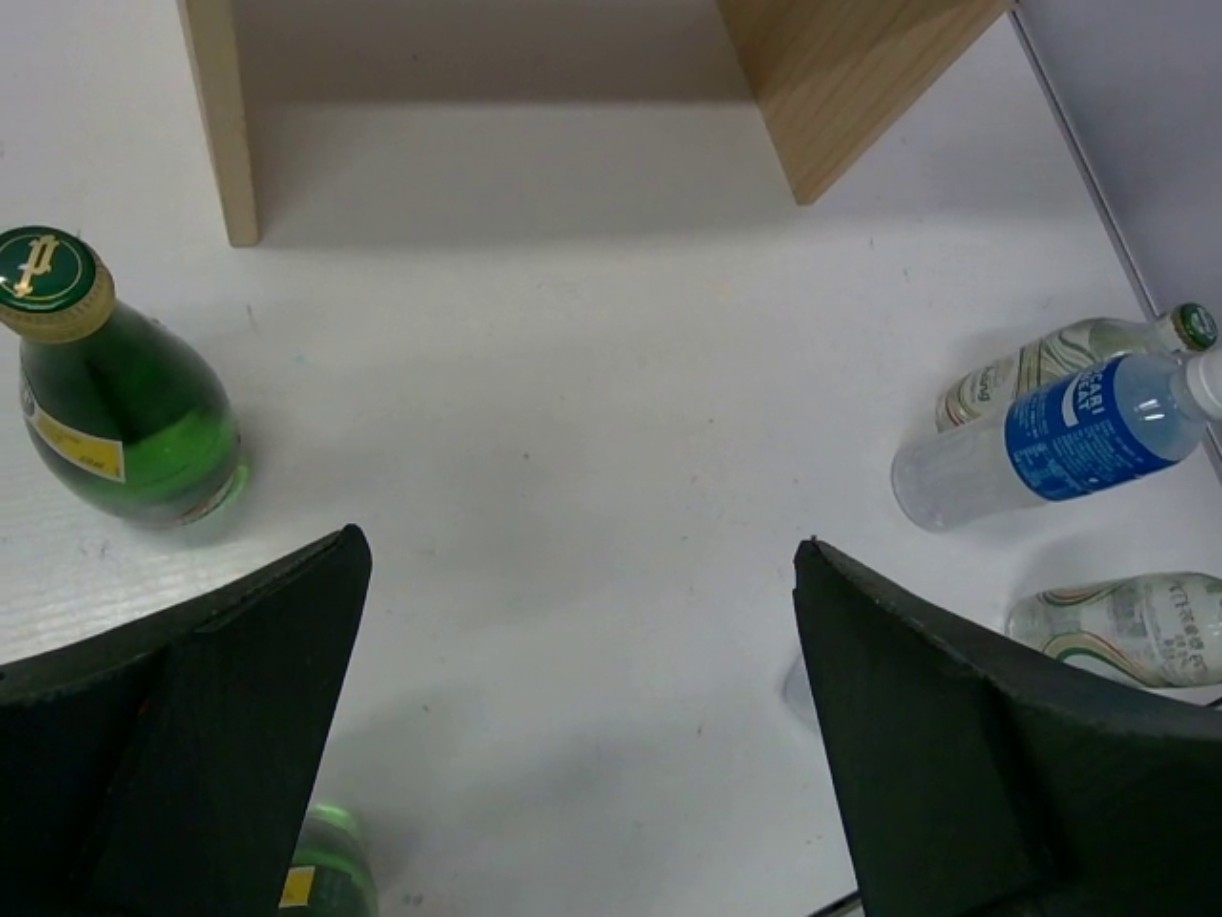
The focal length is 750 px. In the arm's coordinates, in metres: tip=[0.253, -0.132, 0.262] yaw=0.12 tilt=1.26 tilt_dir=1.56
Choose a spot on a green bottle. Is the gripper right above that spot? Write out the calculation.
Green bottle: pixel (128, 419)
Going straight down, the gripper lands at: (414, 660)
Gap right in the image ≈ -0.115 m
Gap up in the image ≈ 0.061 m
Image right, in the arm's axes = (cos(yaw), sin(yaw)) = (cos(0.12), sin(0.12)) = (0.993, 0.120)
Image up, in the arm's axes = (-sin(yaw), cos(yaw)) = (-0.120, 0.993)
Move = gap right * image right + gap up * image up = -0.115 * (0.993, 0.120) + 0.061 * (-0.120, 0.993) = (-0.122, 0.047) m
Target = tip + move = (0.253, -0.132) + (-0.122, 0.047) = (0.131, -0.085) m
Distance to move = sqrt((-0.122)^2 + 0.047^2) = 0.131 m
Lined up (within 0.02 m)? 0.131 >= 0.02, so no
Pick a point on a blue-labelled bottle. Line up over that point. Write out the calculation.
Blue-labelled bottle: pixel (1117, 421)
Going straight down, the gripper lands at: (414, 660)
Gap right in the image ≈ 0.310 m
Gap up in the image ≈ 0.114 m
Image right, in the arm's axes = (cos(yaw), sin(yaw)) = (cos(0.12), sin(0.12)) = (0.993, 0.120)
Image up, in the arm's axes = (-sin(yaw), cos(yaw)) = (-0.120, 0.993)
Move = gap right * image right + gap up * image up = 0.310 * (0.993, 0.120) + 0.114 * (-0.120, 0.993) = (0.294, 0.150) m
Target = tip + move = (0.253, -0.132) + (0.294, 0.150) = (0.547, 0.018) m
Distance to move = sqrt(0.294^2 + 0.150^2) = 0.330 m
Lined up already (within 0.02 m)? 0.330 >= 0.02, so no
